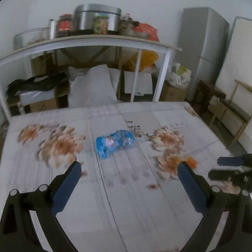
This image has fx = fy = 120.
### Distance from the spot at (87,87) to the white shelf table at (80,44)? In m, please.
Just about 0.585 meters.

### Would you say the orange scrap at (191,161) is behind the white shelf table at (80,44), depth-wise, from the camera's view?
No

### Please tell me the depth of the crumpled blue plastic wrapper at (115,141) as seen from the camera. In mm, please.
Maybe 252 millimeters.

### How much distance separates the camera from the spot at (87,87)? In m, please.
Looks like 1.021 meters.

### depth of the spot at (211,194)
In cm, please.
Looks like 5.5 centimeters.

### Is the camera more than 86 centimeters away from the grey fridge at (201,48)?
Yes

